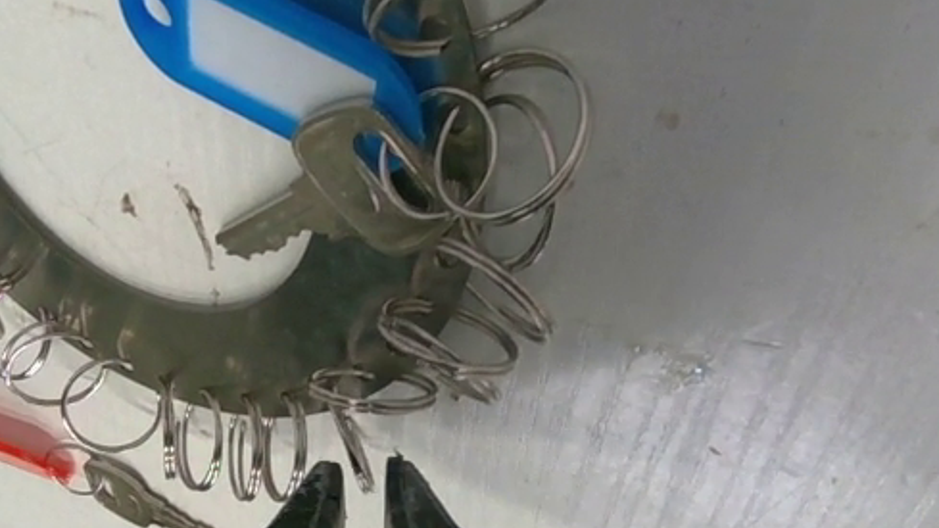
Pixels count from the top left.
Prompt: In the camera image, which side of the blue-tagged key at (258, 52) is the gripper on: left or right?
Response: Right

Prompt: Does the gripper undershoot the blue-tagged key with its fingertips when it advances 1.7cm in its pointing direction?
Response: Yes

